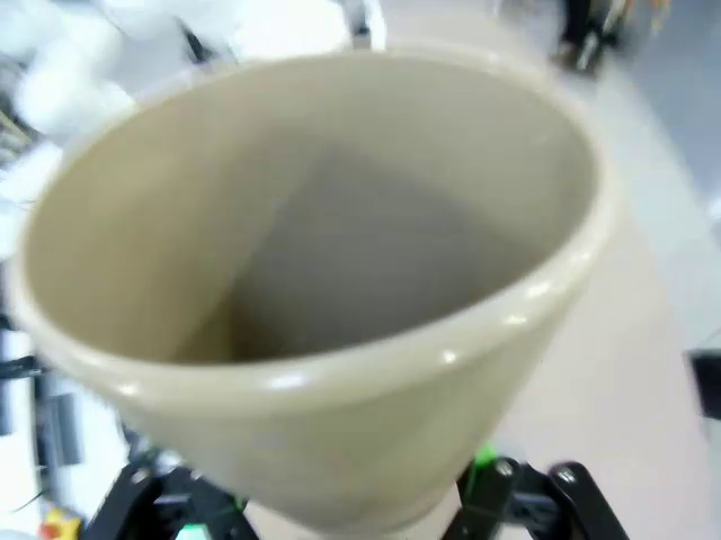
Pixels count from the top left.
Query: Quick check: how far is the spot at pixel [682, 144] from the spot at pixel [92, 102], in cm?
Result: ~212.8 cm.
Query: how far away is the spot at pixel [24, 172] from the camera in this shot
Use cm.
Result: ~83.4 cm.
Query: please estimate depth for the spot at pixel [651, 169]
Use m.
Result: ~1.375 m.
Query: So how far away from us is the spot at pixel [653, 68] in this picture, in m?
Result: ~1.560 m.
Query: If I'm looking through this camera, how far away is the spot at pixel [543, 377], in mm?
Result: ~424 mm.
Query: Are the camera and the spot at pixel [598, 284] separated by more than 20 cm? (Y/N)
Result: Y.
